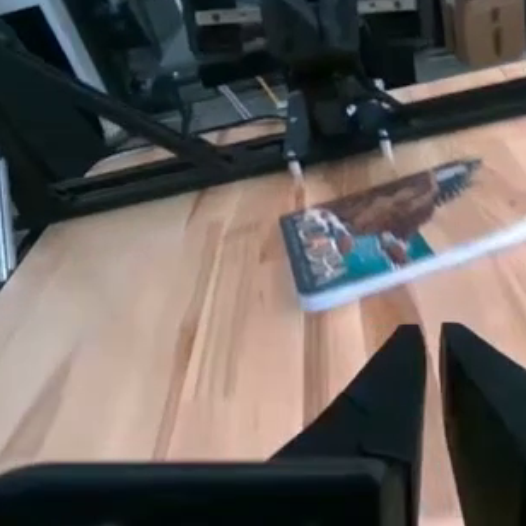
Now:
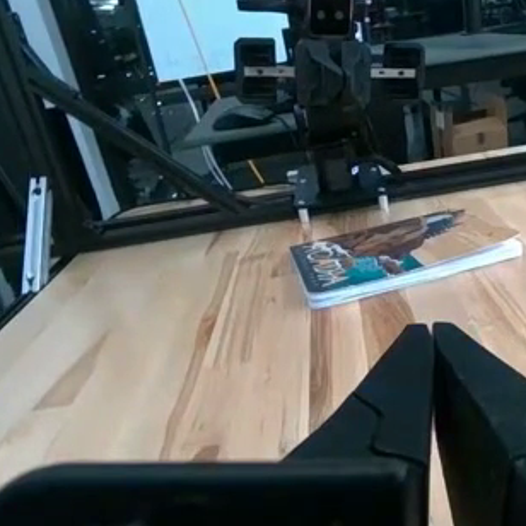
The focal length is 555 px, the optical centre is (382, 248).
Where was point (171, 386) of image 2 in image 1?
[148, 429]
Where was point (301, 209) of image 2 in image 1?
[291, 162]
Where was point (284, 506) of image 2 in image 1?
on the gripper
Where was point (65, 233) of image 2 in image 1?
[30, 199]
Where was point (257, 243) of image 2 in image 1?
[243, 208]
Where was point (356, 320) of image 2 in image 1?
[355, 328]
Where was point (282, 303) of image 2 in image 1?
[271, 302]
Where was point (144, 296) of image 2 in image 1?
[119, 288]
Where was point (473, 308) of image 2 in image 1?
[494, 312]
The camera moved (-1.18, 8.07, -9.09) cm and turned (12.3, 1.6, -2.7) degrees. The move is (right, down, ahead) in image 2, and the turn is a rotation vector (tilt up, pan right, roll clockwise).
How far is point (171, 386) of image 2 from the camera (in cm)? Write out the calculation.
In image 1: (148, 429)
Lens distortion: small
Without the rotation = (148, 429) rotated by (-12.3, -1.6, 2.7) degrees = (93, 563)
Shift in y = 563 - 386 = 177 px
Pixels from centre = 563 - 248 = 315 px
Depth = (focal length × move down - pixels from centre × move ahead) / shift = (555 × 8.07 - 315 × (-9.09)) / 177 = (4478.85 - (-2863.35)) / 177 = 7342.2 / 177 = 41.5 cm
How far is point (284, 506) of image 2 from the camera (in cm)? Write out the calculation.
In image 1: it moves with the camera, so can't triangulate
Depth by eye ≈ 3.5 cm
